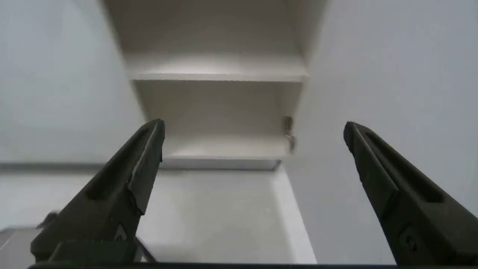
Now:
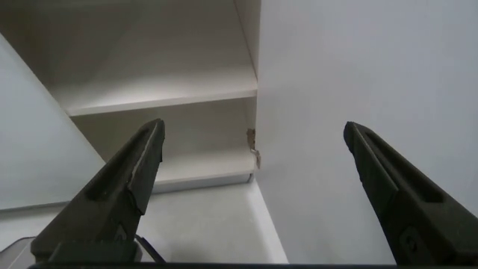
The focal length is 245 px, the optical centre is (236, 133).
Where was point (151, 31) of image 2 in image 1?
[205, 14]
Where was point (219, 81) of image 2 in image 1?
[269, 65]
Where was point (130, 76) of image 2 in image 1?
[187, 51]
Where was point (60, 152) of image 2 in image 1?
[114, 113]
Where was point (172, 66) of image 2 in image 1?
[225, 47]
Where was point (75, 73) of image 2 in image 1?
[136, 43]
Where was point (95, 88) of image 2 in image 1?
[155, 58]
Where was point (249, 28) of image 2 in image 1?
[303, 18]
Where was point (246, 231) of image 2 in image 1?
[269, 213]
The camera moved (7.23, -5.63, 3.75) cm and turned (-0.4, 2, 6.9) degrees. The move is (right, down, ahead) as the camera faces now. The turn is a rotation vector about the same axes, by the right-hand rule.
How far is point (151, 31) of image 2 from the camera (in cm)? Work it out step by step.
Same point in image 1: (205, 14)
Lens distortion: small
With the camera's turn undone = (205, 14) rotated by (0.4, -2, -6.9) degrees = (182, 16)
Parallax in x = 182 − 151 = 31 px
Pixels from centre = 182 − 236 = -54 px
Depth = (focal length × move right − pixels from centre × move ahead) ÷ parallax = (245 × 7.23 − (-54) × 3.75) ÷ 31 = (1771.35 − (-202.5)) ÷ 31 = 1973.85 ÷ 31 = 63.7 cm
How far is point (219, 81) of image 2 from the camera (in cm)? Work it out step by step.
Same point in image 1: (269, 65)
Lens distortion: small
With the camera's turn undone = (269, 65) rotated by (0.4, -2, -6.9) degrees = (252, 60)
Parallax in x = 252 − 219 = 33 px
Pixels from centre = 252 − 236 = 16 px
Depth = (focal length × move right − pixels from centre × move ahead) ÷ parallax = (245 × 7.23 − 16 × 3.75) ÷ 33 = (1771.35 − 60) ÷ 33 = 1711.35 ÷ 33 = 51.9 cm
